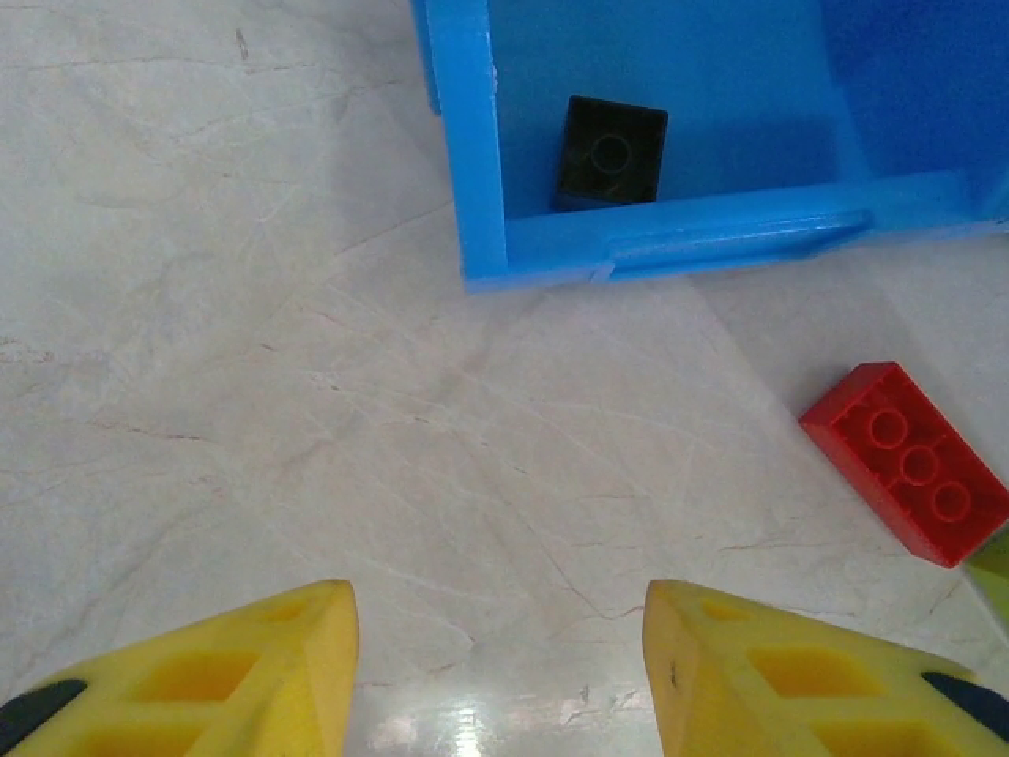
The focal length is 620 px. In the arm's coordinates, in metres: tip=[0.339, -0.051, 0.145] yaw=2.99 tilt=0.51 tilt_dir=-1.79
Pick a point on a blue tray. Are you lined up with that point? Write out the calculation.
Blue tray: pixel (836, 122)
Where the gripper would land: (483, 500)
Gap right in the picture ≈ 0.126 m
Gap up in the picture ≈ 0.135 m
Picture right, in the arm's axes = (cos(yaw), sin(yaw)) = (cos(2.99), sin(2.99)) = (-0.989, 0.151)
Picture up, in the arm's axes = (-sin(yaw), cos(yaw)) = (-0.151, -0.989)
Move = gap right × picture right + gap up × picture up = 0.126 × (-0.989, 0.151) + 0.135 × (-0.151, -0.989) = (-0.145, -0.114) m
New position = tip + move = (0.339, -0.051) + (-0.145, -0.114) = (0.194, -0.165) m
Length of the move = √((-0.145)² + (-0.114)²) = 0.184 m
Lined up (within 0.02 m)? 0.184 ≥ 0.02, so no
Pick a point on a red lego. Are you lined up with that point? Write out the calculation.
Red lego: pixel (877, 426)
Where the gripper would land: (483, 500)
Gap right in the picture ≈ 0.131 m
Gap up in the picture ≈ 0.026 m
Picture right, in the arm's axes = (cos(yaw), sin(yaw)) = (cos(2.99), sin(2.99)) = (-0.989, 0.151)
Picture up, in the arm's axes = (-sin(yaw), cos(yaw)) = (-0.151, -0.989)
Move = gap right × picture right + gap up × picture up = 0.131 × (-0.989, 0.151) + 0.026 × (-0.151, -0.989) = (-0.133, -0.006) m
New position = tip + move = (0.339, -0.051) + (-0.133, -0.006) = (0.206, -0.057) m
Length of the move = √((-0.133)² + (-0.006)²) = 0.133 m
Lined up (within 0.02 m)? 0.133 ≥ 0.02, so no
